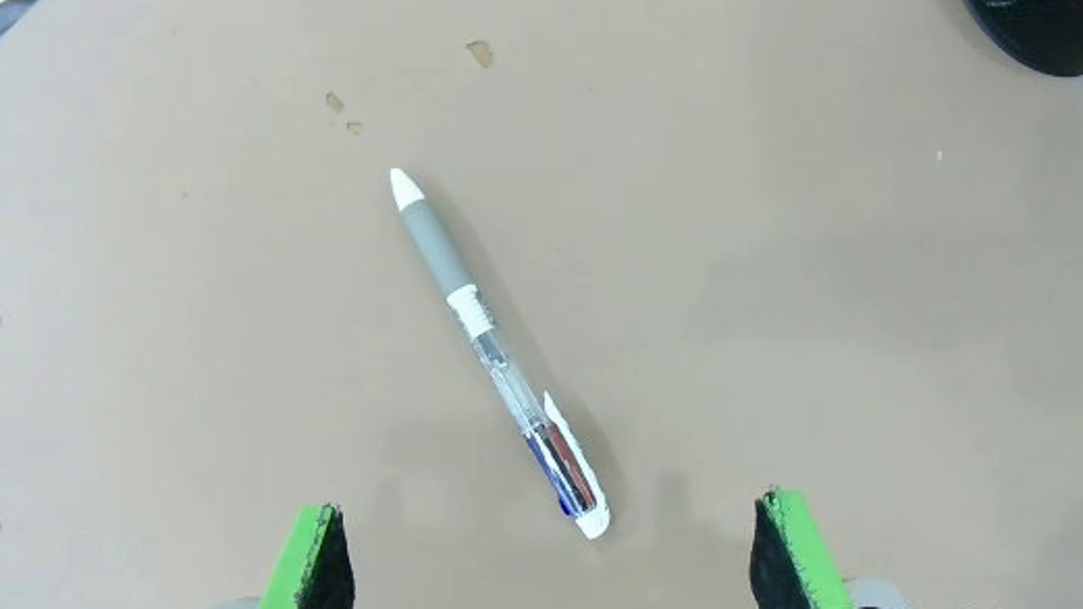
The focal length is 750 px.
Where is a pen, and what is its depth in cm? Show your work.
Location: (495, 352)
Endpoints: (399, 169), (602, 534)
Apparent span = √((602 − 399)² + (534 − 169)²) = 418 px
Actual span ≈ 13.9 cm
Depth = focal length × actual span / apparent span = 750 × 13.9 / 418 = 24.9 cm
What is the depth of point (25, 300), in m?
0.281
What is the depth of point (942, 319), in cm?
22.9
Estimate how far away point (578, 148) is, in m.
0.253
